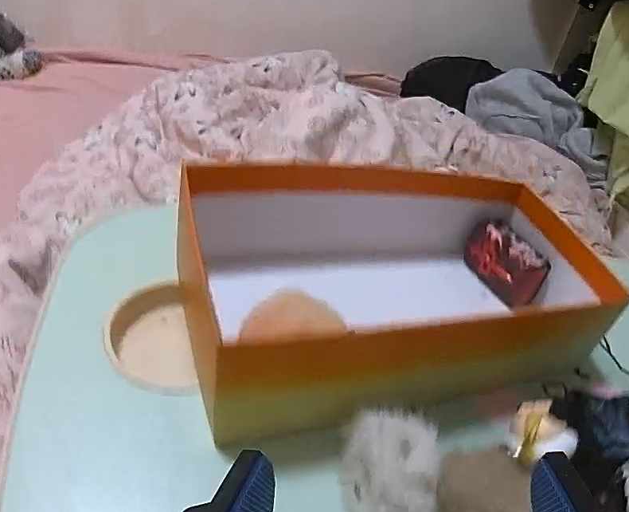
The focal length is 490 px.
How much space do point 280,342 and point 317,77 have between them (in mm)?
1025

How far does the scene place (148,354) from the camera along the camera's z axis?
226mm

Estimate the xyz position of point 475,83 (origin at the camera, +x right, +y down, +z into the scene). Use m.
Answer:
(0.409, -0.476, 1.209)

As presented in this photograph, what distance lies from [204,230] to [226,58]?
119.1cm

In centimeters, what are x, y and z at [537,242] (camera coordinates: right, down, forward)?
(14.9, -1.3, 30.7)

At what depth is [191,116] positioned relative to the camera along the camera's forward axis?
84.6cm

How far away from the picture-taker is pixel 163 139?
0.794 meters

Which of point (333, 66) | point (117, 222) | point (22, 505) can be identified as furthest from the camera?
point (333, 66)

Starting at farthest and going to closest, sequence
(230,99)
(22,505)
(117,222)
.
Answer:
(230,99) → (117,222) → (22,505)

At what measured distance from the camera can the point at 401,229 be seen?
31.1cm

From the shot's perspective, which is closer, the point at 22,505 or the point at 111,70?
the point at 22,505

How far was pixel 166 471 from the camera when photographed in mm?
177

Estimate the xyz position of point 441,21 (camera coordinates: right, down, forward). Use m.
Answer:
(0.336, -0.699, 1.285)

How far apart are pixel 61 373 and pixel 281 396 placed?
0.108 meters

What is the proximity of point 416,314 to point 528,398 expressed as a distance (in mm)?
82

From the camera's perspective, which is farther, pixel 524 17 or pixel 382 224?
pixel 524 17

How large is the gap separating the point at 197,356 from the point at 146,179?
54.4 centimetres

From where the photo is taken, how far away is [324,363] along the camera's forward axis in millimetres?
187

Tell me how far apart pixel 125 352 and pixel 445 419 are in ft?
0.532

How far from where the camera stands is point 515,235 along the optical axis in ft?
1.032

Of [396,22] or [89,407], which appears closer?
[89,407]

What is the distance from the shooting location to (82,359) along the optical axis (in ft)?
0.701

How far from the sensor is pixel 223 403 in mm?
183
